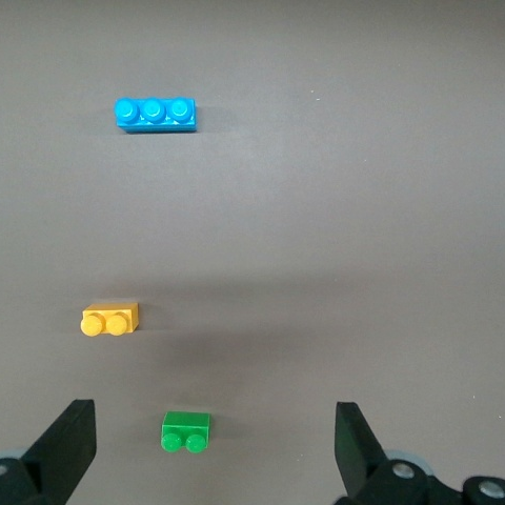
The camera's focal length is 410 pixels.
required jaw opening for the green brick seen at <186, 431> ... 6.5cm.
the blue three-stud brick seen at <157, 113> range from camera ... 48.2cm.
